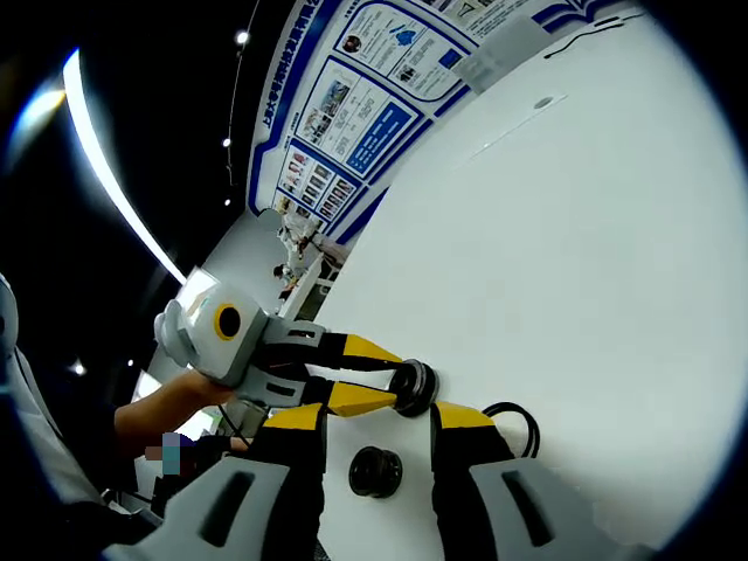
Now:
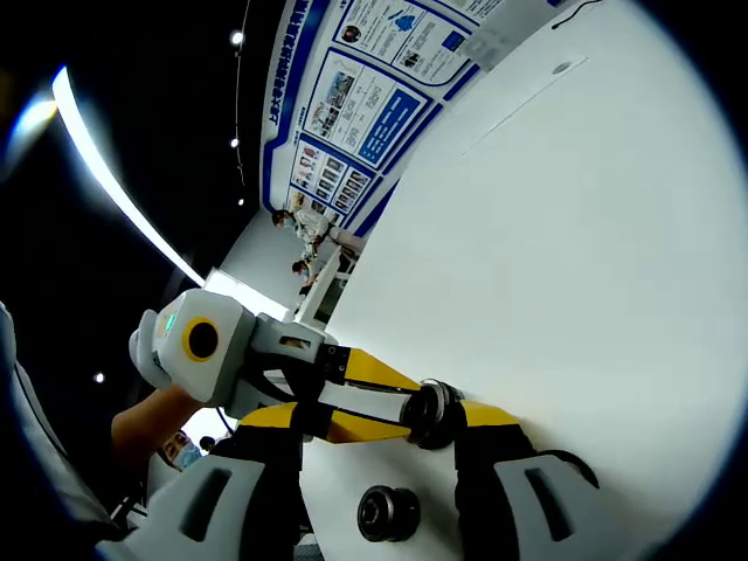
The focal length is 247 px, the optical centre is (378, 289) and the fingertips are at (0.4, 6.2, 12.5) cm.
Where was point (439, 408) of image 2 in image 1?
[417, 383]
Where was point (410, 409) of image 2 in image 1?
[395, 382]
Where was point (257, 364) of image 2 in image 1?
[265, 352]
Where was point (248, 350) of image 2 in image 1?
[260, 340]
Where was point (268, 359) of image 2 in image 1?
[276, 347]
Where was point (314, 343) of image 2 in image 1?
[318, 333]
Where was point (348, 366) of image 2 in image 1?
[346, 347]
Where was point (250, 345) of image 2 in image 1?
[262, 336]
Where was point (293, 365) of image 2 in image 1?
[301, 345]
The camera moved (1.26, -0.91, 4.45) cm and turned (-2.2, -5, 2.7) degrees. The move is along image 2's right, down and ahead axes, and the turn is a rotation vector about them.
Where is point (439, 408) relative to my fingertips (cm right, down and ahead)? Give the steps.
In image 1: (417, 383)
Lens distortion: too large to triangulate
Estimated depth ≈ 11.8 cm
Right of the camera ≈ 3.3 cm
Down from the camera ≈ 6.4 cm
From the fingertips = (right, down, depth) − fingertips = (3.3, 6.4, 11.8) − (0.4, 6.2, 12.5) = (2.9, 0.2, -0.7) cm
Between the fingers? maybe
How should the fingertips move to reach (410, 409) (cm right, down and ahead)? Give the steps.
In image 1: (395, 382)
Lens distortion: too large to triangulate
Estimated depth ≈ 13.4 cm
Right of the camera ≈ 1.9 cm
Down from the camera ≈ 7.2 cm
From the fingertips = (right, down, depth) − fingertips = (1.9, 7.2, 13.4) − (0.4, 6.2, 12.5) = (1.5, 1.0, 0.9) cm
Between the fingers? maybe
